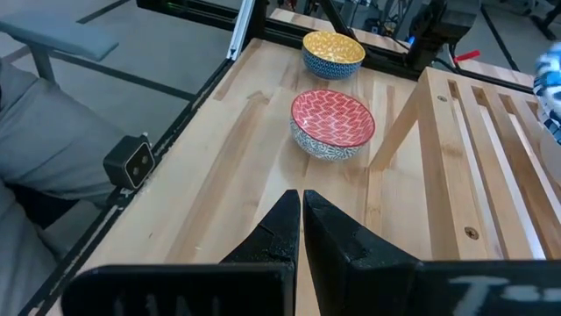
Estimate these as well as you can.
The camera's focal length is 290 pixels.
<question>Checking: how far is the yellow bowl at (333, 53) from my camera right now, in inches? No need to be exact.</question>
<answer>I'd say 23in.</answer>
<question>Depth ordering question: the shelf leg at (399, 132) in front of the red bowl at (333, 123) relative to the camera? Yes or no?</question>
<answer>yes</answer>
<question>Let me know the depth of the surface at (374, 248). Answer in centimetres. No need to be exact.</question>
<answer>6cm or so.</answer>
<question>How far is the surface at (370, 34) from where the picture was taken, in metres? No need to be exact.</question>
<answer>Looks like 0.73m.</answer>
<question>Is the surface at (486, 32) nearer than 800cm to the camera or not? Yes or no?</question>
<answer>yes</answer>
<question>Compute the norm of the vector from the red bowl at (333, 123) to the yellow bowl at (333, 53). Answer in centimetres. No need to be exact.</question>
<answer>They're about 21cm apart.</answer>
